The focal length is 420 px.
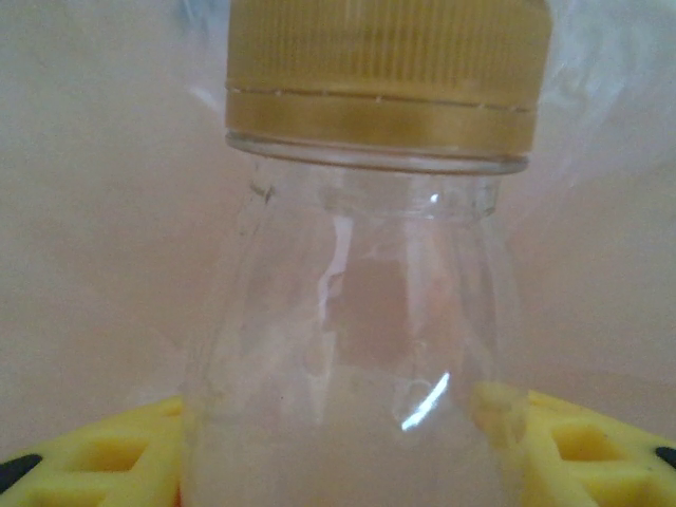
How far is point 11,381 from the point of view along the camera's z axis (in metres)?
0.177

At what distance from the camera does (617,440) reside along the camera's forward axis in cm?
6.5

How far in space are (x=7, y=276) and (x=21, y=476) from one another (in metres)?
0.143

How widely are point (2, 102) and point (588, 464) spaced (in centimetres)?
23.5

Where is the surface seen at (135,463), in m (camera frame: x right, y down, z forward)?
(-0.031, 0.032, 0.063)

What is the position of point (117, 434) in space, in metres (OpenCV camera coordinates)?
(-0.037, 0.031, 0.070)

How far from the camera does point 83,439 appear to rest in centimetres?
6.7

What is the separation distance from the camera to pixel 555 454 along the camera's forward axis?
0.062 m

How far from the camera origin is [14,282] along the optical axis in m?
0.169

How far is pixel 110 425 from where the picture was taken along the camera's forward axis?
72 mm

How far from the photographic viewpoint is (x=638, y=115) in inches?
5.89

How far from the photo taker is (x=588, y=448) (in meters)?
0.066

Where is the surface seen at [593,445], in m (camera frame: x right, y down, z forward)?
(0.041, 0.031, 0.066)

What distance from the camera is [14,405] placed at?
0.178 meters

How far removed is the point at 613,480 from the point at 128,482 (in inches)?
2.65
